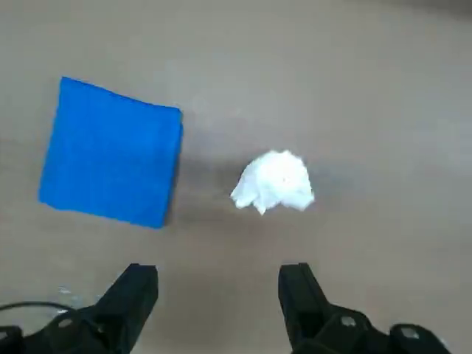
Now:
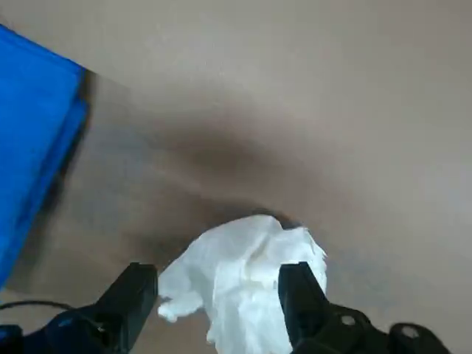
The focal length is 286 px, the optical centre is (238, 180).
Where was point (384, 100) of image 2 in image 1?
[308, 86]
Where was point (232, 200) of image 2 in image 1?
[254, 150]
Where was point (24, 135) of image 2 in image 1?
[166, 141]
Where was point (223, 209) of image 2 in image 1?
[251, 155]
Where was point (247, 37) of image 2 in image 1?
[241, 78]
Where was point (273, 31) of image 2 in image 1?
[251, 72]
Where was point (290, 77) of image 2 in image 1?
[264, 88]
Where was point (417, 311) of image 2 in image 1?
[362, 182]
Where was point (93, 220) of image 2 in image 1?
[195, 176]
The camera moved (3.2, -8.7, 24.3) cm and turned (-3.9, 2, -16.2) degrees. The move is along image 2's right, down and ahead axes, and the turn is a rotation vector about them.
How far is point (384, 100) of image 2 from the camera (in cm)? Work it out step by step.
Match in image 1: (308, 86)
Lens distortion: small
Without the rotation = (308, 86) rotated by (3.9, -2, 16.2) degrees = (325, 88)
Parallax in x = 325 - 384 = -59 px
Pixels from centre = 325 - 238 = 87 px
Depth = (focal length · move right - pixels from centre · move ahead) / parallax = (286 · 3.2 - 87 · 24.3) / (-59) = (915.2 - 2114.1) / (-59) = -1198.9 / (-59) = 20.3 cm
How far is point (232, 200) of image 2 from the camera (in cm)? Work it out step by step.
Match in image 1: (254, 150)
Lens distortion: small
Without the rotation = (254, 150) rotated by (3.9, -2, 16.2) degrees = (255, 135)
Parallax in y = 135 - 200 = -65 px
Pixels from centre = 135 - 180 = -45 px
Depth = (focal length · move down - pixels from centre · move ahead) / parallax = (286 · (-8.7) - (-45) · 24.3) / (-65) = (-2488.2 - (-1093.5)) / (-65) = -1394.7 / (-65) = 21.5 cm
